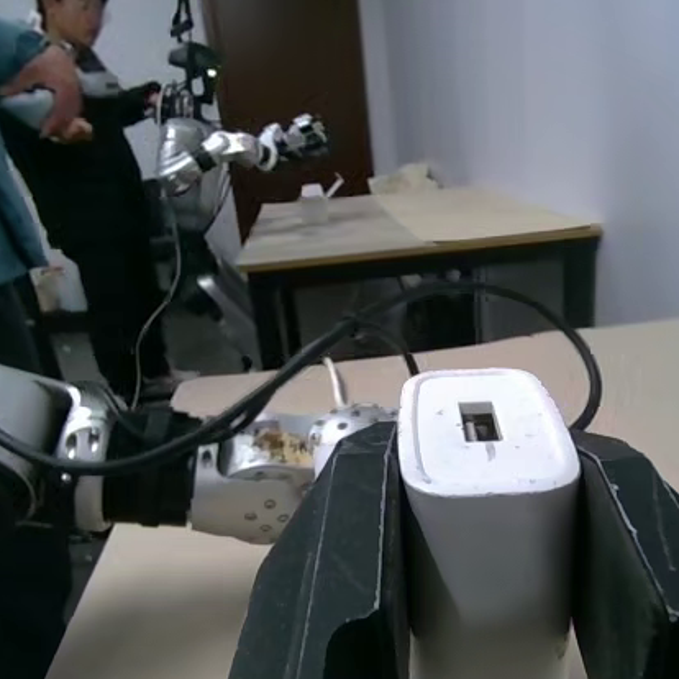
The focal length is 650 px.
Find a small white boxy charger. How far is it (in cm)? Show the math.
Location: (486, 450)
Edge pixels: (416, 562), (569, 552)
Apparent span = √((569 - 416)² + (562 - 552)²) = 153 px
True span ≈ 1.9 cm
Depth = focal length × true span / apparent span = 650 × 1.9 / 153 = 8.1 cm
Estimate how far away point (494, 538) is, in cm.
7.6
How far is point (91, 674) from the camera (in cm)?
32.7
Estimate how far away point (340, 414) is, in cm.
33.4
